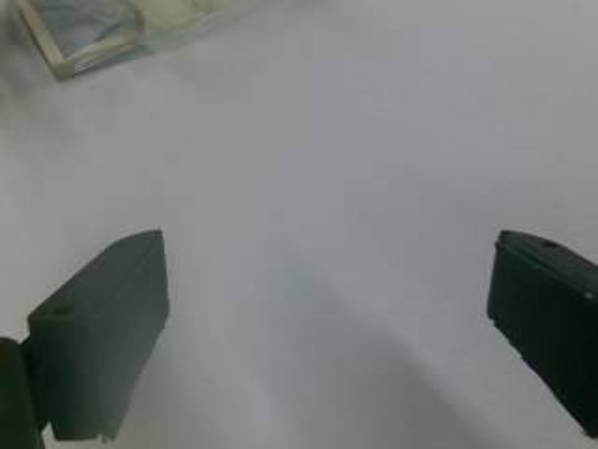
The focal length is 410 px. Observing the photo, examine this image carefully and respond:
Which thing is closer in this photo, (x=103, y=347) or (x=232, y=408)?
(x=103, y=347)

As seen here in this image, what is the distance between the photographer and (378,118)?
216mm

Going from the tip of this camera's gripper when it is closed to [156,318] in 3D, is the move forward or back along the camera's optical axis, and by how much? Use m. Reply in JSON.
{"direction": "back", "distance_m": 0.022}

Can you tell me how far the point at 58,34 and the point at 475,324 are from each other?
0.348 m

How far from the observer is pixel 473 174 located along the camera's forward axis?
187 mm

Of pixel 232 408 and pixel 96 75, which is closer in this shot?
pixel 232 408

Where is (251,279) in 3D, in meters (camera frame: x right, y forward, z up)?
(-0.020, 0.165, -0.022)

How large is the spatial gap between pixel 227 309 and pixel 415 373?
0.239 ft

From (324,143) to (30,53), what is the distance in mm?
251

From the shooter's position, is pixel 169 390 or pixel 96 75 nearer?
pixel 169 390

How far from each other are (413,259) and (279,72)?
0.498ft

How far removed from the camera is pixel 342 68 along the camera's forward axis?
0.813 feet

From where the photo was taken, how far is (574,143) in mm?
193

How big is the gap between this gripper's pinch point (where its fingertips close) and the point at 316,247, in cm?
5.9

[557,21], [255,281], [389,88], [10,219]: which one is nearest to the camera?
[255,281]

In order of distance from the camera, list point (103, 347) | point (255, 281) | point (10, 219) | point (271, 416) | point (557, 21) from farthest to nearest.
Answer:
point (557, 21) → point (10, 219) → point (255, 281) → point (271, 416) → point (103, 347)

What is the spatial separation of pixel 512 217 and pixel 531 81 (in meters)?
0.099

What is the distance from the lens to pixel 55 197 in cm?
20.6

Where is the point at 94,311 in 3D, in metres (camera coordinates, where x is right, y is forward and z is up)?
(-0.033, 0.065, -0.014)

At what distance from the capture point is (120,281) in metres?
0.075

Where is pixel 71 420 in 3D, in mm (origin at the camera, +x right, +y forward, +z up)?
(-38, 66, -32)

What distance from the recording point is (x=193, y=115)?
235mm

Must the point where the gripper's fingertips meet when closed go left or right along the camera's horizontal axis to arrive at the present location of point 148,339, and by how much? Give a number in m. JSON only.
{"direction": "left", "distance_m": 0.039}

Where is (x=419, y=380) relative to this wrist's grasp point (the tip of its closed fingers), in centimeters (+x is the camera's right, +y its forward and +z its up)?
(3.4, 2.3, -4.4)

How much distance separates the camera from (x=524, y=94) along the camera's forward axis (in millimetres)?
218

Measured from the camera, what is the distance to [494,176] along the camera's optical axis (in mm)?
186
